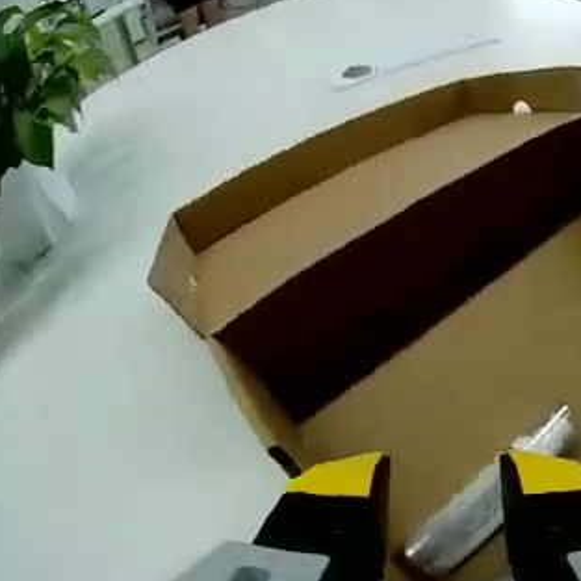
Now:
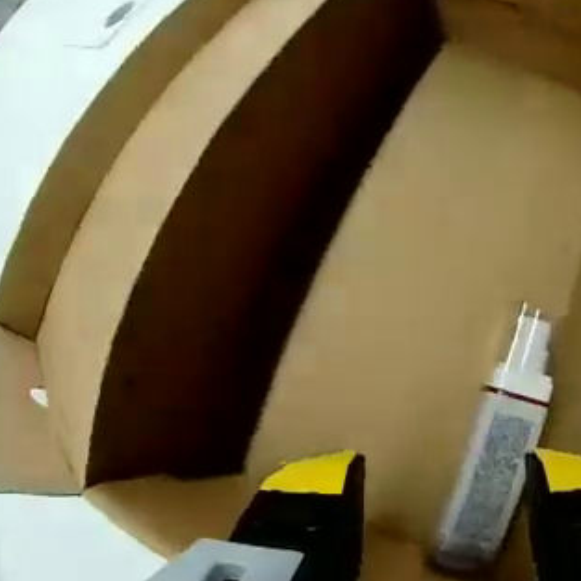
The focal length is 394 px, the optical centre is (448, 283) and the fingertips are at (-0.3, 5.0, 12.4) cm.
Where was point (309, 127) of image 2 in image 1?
[467, 231]
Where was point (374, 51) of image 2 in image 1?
[532, 196]
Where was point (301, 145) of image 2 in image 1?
[457, 242]
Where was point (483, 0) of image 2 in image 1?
out of view
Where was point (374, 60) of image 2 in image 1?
[530, 203]
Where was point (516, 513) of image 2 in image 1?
[493, 535]
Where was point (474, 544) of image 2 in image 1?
[433, 556]
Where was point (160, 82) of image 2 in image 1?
[372, 149]
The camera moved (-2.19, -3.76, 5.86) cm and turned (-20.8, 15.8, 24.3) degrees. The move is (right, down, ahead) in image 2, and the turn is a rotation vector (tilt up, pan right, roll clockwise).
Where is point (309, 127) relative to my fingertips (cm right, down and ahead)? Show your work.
Same point in image 1: (467, 231)
Lens distortion: too large to triangulate
Estimated depth ≈ 15.5 cm
Right of the camera ≈ -6.1 cm
Down from the camera ≈ -6.8 cm
Offset = (right, down, depth) − fingertips = (-6.1, -6.8, 15.5) − (-0.3, 5.0, 12.4) = (-5.8, -11.8, 3.1) cm
Between the fingers? no
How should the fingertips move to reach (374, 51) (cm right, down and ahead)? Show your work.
Same point in image 1: (532, 196)
Lens distortion: too large to triangulate
Estimated depth ≈ 17.7 cm
Right of the camera ≈ -3.9 cm
Down from the camera ≈ -12.1 cm
Offset = (right, down, depth) − fingertips = (-3.9, -12.1, 17.7) − (-0.3, 5.0, 12.4) = (-3.6, -17.1, 5.3) cm
Between the fingers? no
